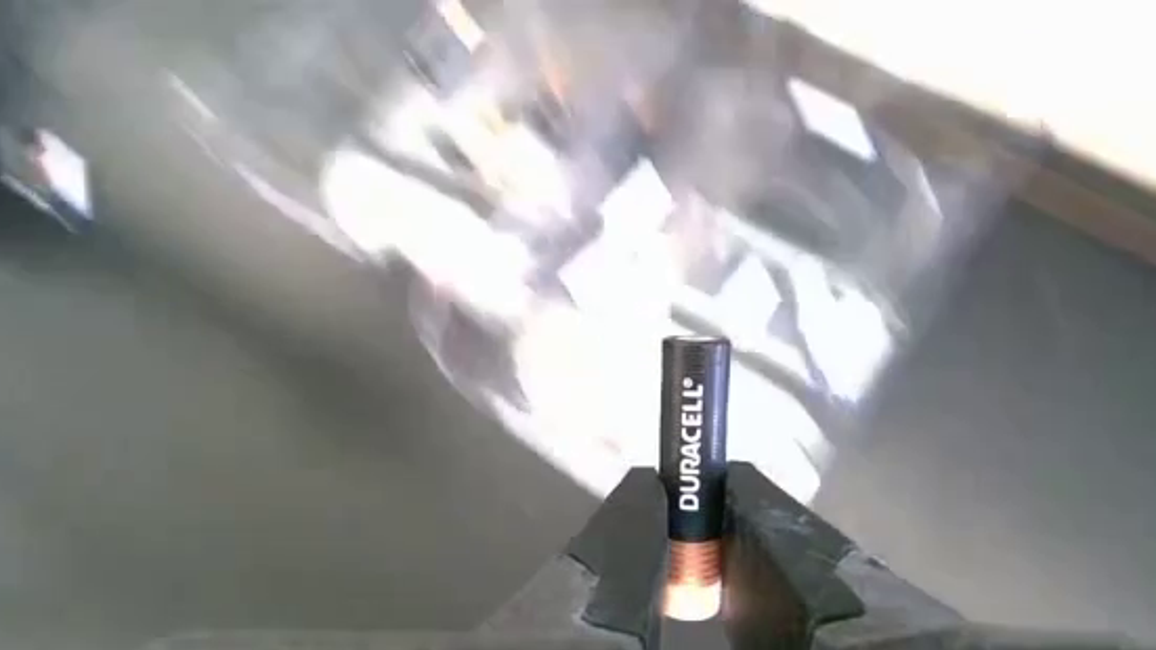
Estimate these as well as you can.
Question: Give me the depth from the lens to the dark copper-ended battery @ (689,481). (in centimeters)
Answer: About 10.2 centimeters.

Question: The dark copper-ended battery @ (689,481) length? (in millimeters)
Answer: About 43 millimeters.

